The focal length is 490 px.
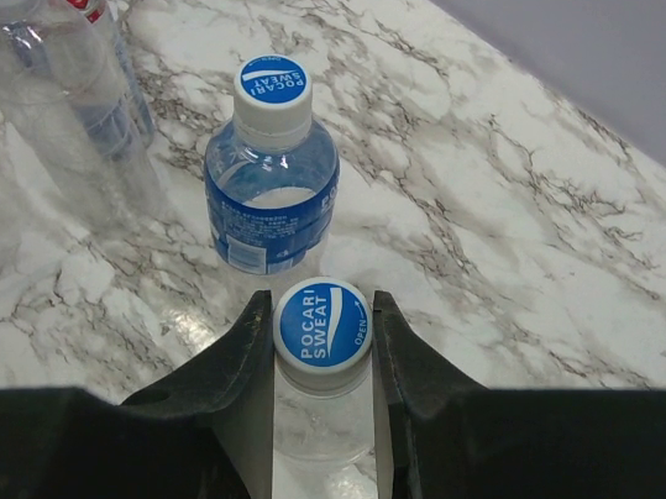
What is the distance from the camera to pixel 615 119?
1.519ft

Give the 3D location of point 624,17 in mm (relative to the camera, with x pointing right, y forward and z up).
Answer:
(251, 401, 199)

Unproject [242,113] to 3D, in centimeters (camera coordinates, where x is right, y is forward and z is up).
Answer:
(-3.4, 18.1, 5.1)

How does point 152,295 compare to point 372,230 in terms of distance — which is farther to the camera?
point 372,230

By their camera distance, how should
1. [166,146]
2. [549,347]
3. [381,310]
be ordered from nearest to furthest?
1. [381,310]
2. [549,347]
3. [166,146]

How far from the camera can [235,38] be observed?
480 millimetres

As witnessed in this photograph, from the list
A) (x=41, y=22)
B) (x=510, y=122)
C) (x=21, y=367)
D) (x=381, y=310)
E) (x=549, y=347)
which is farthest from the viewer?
(x=510, y=122)

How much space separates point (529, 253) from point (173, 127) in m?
0.322

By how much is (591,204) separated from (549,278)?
92mm

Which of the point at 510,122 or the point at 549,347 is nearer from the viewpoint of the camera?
the point at 549,347

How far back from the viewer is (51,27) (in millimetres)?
227

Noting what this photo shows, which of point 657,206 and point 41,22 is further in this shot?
point 657,206

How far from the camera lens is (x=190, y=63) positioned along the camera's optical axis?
0.461 metres

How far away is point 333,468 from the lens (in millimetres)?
313

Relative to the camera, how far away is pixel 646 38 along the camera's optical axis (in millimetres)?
399

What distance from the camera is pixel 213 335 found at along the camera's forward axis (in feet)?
1.137

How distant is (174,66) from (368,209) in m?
0.234

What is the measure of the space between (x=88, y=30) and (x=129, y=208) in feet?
0.481

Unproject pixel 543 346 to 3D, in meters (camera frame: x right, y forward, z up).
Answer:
(0.158, 0.360, -0.073)

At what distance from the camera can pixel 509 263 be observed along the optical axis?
390 mm

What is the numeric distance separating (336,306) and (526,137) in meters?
0.389

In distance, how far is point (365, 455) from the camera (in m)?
0.318

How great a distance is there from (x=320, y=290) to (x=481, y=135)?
366mm
